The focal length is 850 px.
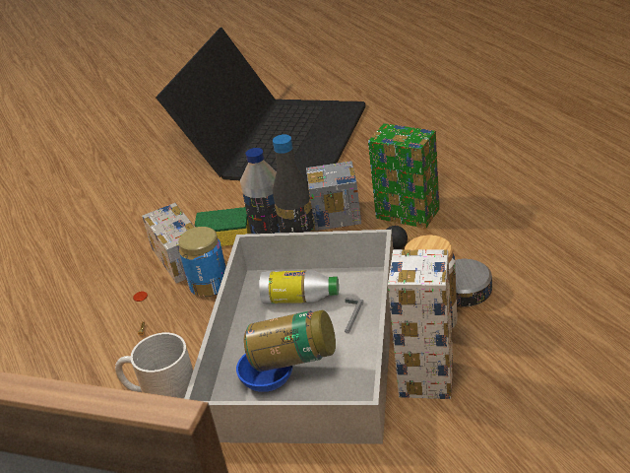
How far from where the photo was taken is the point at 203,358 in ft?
3.930

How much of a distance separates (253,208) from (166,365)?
13.79 inches

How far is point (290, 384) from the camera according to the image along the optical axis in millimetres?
1228

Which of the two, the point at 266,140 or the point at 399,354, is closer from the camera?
the point at 399,354

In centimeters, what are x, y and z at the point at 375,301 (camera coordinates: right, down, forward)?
(9.7, 10.3, 135.4)

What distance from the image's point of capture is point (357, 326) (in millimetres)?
1311

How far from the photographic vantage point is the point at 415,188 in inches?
57.35

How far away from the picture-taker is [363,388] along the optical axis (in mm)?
1204

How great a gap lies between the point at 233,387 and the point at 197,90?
2.410ft

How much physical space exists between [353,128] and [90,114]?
669 millimetres

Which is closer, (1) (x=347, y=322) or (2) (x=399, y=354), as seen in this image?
(2) (x=399, y=354)

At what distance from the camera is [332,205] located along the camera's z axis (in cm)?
150.6

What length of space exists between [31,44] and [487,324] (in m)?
1.752

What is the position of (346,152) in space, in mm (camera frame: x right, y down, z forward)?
(66, -173, 1747)

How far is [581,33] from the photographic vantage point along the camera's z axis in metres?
2.060

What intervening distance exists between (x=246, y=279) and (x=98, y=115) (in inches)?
31.52

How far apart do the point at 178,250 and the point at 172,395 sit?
327 millimetres

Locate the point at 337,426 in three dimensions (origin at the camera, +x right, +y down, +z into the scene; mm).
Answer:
(29, 249, 1113)

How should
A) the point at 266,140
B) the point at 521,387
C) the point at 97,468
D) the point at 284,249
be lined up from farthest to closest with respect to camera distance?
the point at 266,140 → the point at 284,249 → the point at 521,387 → the point at 97,468

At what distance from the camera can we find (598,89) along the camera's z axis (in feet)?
5.995

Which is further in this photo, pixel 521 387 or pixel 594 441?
pixel 521 387

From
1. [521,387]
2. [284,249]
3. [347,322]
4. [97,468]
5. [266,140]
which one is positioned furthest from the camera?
[266,140]

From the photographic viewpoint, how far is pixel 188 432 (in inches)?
9.06
